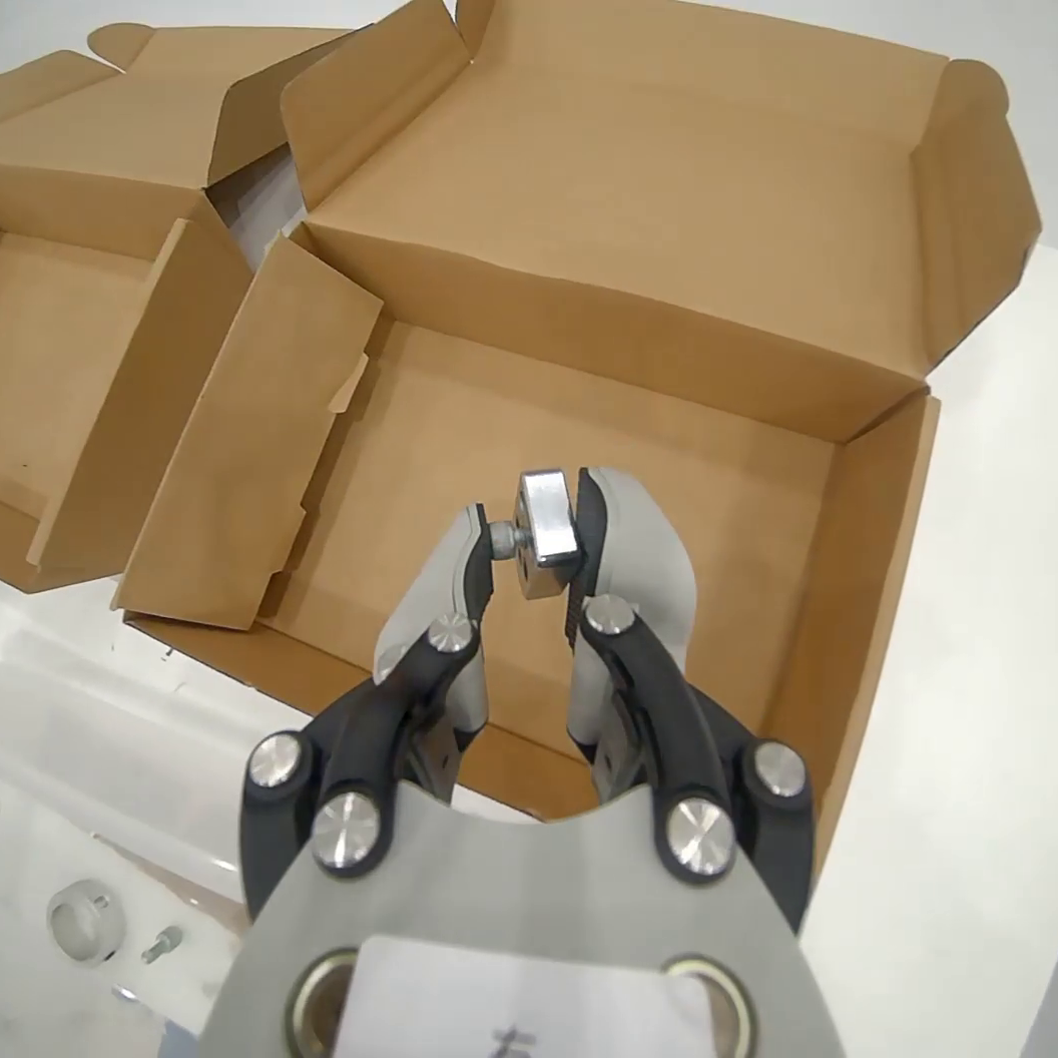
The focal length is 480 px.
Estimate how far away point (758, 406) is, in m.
0.25
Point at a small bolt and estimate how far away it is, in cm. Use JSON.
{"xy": [159, 943], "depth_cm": 24.9}
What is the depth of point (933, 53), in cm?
26.6
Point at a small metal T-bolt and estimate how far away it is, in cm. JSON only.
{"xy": [504, 540], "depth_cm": 12.9}
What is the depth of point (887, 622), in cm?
18.0
